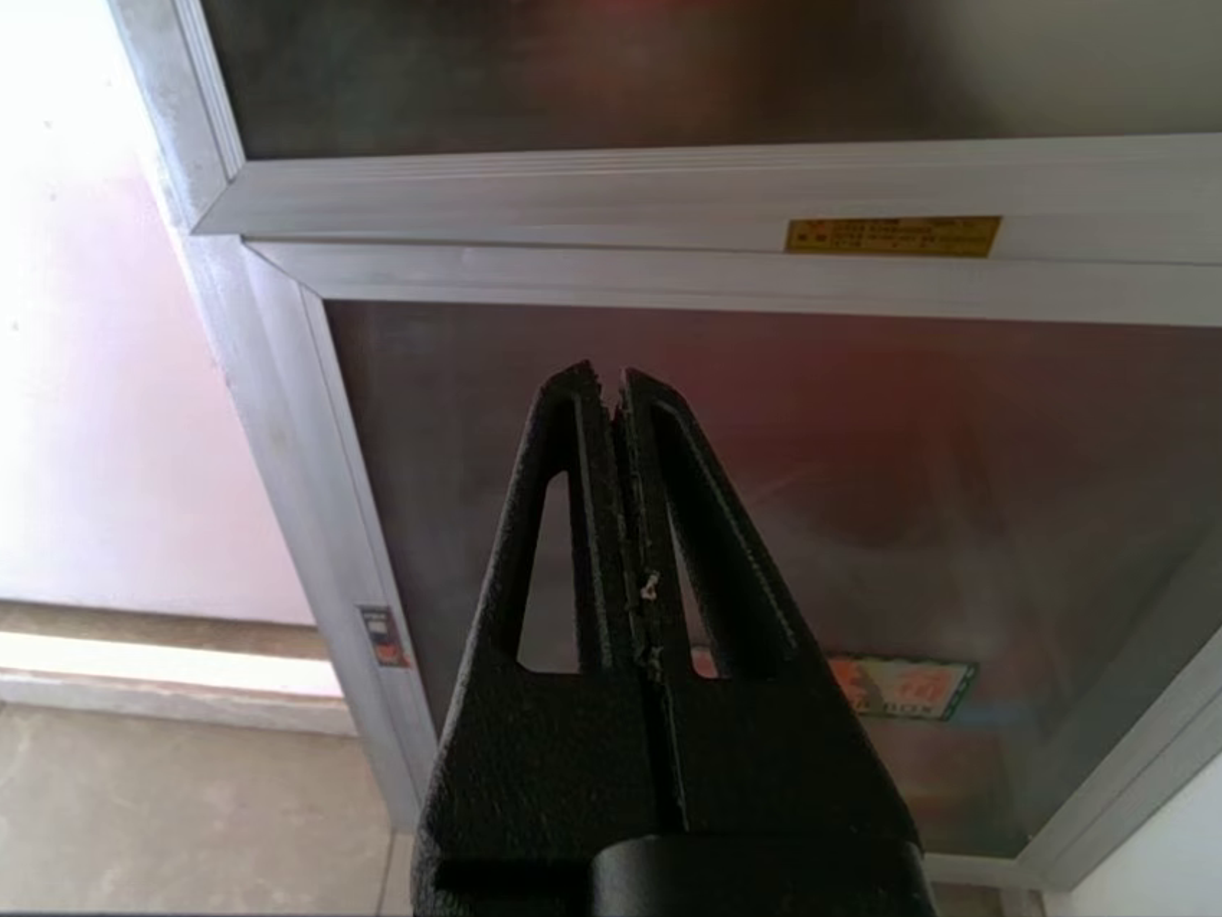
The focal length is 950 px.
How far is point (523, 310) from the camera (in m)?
0.48
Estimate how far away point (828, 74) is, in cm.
37.8
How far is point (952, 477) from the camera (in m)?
0.52
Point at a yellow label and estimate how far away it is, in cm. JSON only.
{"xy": [891, 236], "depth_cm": 41.2}
